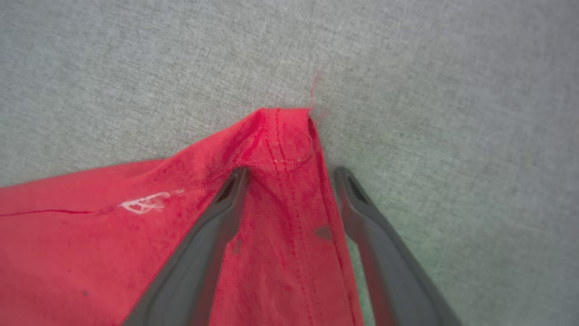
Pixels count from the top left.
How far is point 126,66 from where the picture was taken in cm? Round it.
10 centimetres
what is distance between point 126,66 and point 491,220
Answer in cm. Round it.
18 centimetres
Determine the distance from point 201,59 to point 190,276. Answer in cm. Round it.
8 centimetres
